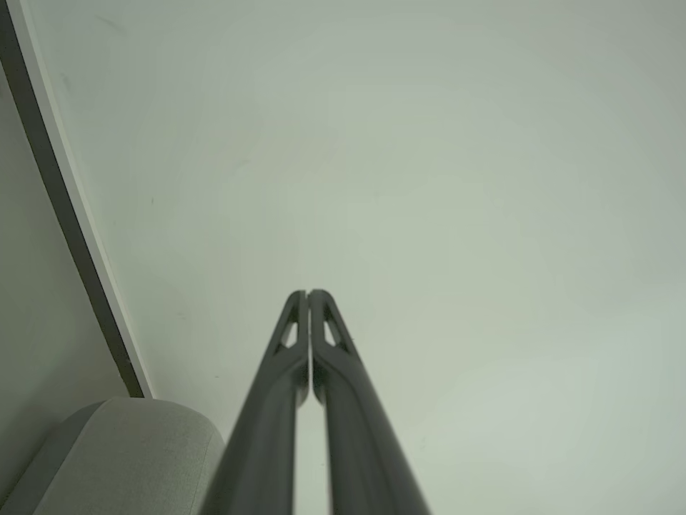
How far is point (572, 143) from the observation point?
2.061 feet

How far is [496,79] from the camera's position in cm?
57.3

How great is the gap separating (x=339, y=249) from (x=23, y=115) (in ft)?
1.971

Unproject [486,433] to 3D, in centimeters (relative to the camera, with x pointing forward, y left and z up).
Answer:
(101.1, -40.6, -50.0)

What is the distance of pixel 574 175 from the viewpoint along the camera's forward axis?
656mm

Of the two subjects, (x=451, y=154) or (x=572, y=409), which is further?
(x=572, y=409)

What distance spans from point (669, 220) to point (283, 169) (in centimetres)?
72.8

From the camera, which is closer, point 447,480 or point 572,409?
point 572,409

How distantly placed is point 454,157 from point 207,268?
0.512 m

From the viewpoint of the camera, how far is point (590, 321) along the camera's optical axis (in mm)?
822

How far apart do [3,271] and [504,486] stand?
1.456 meters

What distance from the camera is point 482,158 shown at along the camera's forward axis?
632mm

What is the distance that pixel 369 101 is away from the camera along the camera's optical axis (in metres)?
0.572

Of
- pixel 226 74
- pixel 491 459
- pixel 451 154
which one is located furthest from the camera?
pixel 491 459

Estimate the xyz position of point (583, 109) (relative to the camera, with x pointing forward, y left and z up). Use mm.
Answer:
(601, -382, 237)

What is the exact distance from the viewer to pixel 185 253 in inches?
26.58

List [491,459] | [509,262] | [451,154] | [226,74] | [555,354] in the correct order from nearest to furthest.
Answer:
[226,74], [451,154], [509,262], [555,354], [491,459]

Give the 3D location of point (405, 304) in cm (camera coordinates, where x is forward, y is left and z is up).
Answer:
(77.4, -13.3, -10.1)

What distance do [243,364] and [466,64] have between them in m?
0.755

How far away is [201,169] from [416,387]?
28.37 inches

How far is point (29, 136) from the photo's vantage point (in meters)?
0.536

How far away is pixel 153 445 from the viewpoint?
0.554 meters
